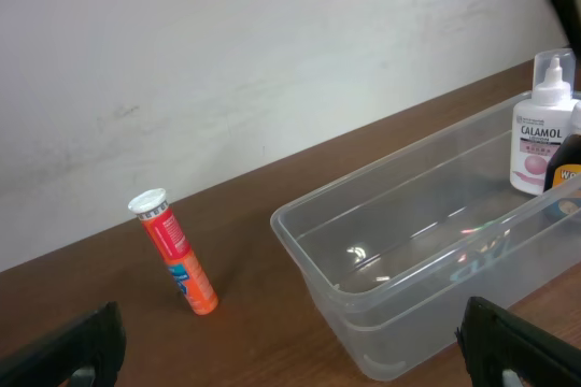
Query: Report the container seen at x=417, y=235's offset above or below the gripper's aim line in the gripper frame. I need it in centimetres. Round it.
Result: Down 13 centimetres
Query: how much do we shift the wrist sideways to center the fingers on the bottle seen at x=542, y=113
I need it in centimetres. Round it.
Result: Right 23 centimetres
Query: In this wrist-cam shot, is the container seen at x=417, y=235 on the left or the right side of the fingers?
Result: Right
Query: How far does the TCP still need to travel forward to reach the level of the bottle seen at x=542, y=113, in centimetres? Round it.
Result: 25 centimetres
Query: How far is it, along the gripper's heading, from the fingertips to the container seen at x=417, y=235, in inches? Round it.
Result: 9 inches
